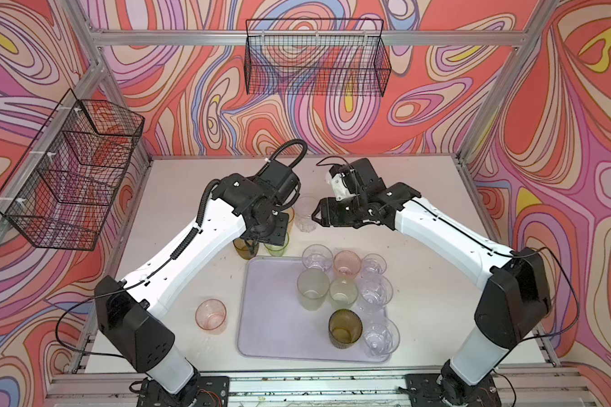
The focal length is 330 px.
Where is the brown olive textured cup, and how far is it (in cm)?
(345, 327), 83.3 cm
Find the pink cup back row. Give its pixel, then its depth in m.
(347, 263), 0.923 m
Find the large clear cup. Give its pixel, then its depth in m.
(382, 335), 0.820 m
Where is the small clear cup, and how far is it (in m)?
(372, 264), 0.898 m
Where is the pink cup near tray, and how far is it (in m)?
(210, 314), 0.862 m
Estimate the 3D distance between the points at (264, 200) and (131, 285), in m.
0.217
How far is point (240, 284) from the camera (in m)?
0.920
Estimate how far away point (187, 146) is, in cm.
123.6
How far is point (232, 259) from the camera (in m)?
0.963
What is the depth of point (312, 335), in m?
0.833
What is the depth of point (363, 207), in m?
0.654
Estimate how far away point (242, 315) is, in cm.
86.1
